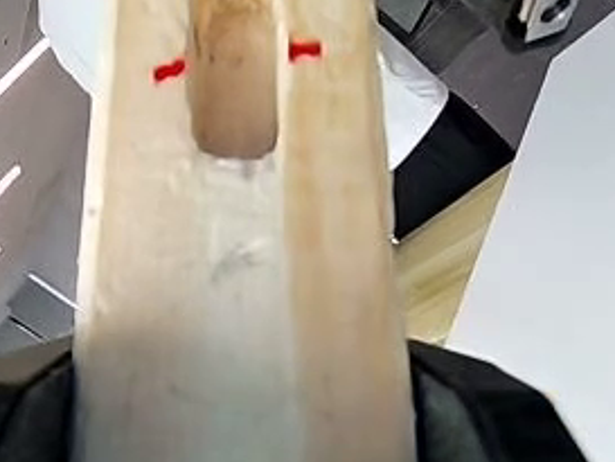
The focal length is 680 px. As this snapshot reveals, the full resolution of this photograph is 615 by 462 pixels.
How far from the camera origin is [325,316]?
3.20 inches

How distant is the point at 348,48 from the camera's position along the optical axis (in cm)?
10.2

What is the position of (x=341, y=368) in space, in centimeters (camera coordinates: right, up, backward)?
(0.4, -1.6, -7.9)

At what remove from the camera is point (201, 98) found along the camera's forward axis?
100mm

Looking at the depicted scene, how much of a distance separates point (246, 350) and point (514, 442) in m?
0.031

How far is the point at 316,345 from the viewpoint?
0.262ft

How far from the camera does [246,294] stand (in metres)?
0.082

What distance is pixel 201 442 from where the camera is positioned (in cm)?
7.4

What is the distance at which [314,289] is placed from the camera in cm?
8.3

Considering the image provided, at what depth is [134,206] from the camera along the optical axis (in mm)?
87

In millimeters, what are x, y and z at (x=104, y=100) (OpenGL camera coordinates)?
(-28, 18, -96)

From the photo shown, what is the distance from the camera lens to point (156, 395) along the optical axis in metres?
0.077

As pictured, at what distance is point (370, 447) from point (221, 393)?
0.018m

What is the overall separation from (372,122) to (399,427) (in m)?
0.042

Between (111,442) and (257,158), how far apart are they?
0.042 m

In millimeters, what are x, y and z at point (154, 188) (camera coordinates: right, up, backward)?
(-20, 6, -89)
